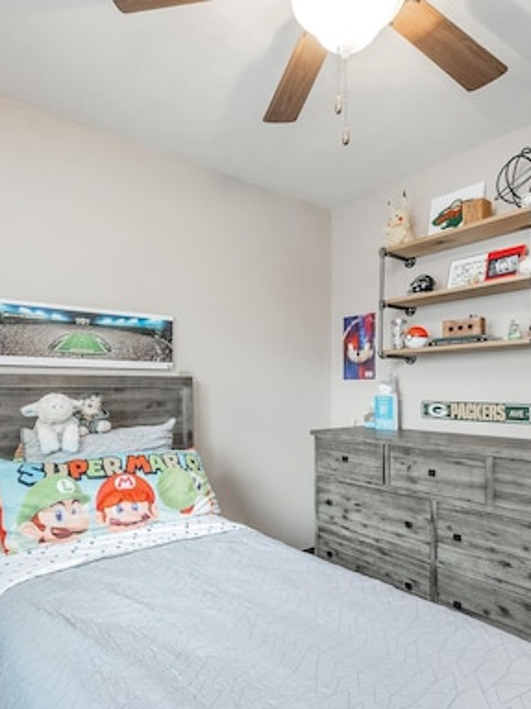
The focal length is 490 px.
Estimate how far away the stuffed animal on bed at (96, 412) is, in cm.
238.9
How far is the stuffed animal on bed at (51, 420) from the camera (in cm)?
217.4
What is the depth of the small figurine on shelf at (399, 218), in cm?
290.4
